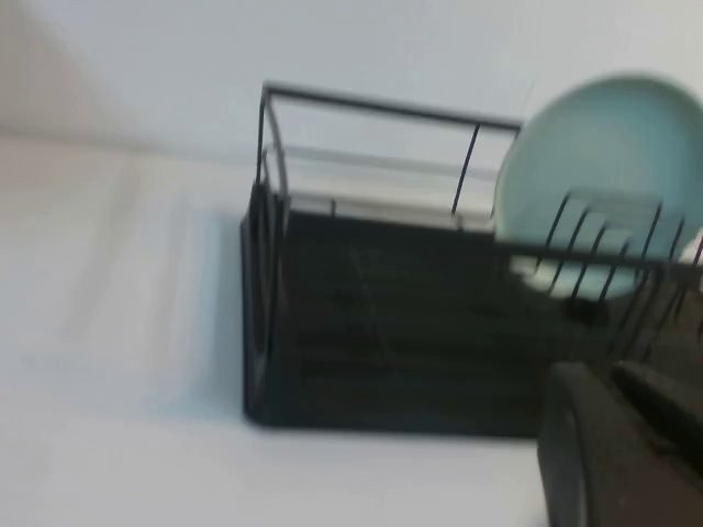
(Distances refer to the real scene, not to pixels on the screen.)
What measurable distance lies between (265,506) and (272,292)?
0.356 ft

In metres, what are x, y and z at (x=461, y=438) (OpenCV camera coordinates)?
(0.067, 0.096, 0.383)

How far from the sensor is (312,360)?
0.369 meters

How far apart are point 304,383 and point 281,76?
0.357 meters

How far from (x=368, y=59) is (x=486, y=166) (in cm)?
17.2

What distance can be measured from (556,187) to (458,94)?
18.6 cm

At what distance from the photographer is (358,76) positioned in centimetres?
62.9

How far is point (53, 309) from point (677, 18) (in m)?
0.600

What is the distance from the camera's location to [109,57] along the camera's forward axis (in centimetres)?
60.2

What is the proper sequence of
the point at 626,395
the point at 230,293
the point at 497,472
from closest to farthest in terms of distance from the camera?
the point at 626,395 → the point at 497,472 → the point at 230,293

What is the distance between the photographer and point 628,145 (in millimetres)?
492

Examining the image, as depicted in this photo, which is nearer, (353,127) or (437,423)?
(437,423)

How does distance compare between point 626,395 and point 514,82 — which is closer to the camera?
point 626,395

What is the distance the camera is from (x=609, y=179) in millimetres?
503

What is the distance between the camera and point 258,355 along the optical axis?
375 mm

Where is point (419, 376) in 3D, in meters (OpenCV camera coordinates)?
(0.043, 0.059, 0.381)

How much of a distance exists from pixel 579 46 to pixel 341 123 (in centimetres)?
23.6

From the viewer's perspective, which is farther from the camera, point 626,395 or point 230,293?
point 230,293

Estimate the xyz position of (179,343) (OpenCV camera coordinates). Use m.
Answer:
(-0.106, 0.045, 0.428)

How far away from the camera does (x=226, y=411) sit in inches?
14.85

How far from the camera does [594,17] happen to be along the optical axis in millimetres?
623

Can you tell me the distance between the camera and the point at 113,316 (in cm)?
44.2

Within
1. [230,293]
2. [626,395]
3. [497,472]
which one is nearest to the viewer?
[626,395]
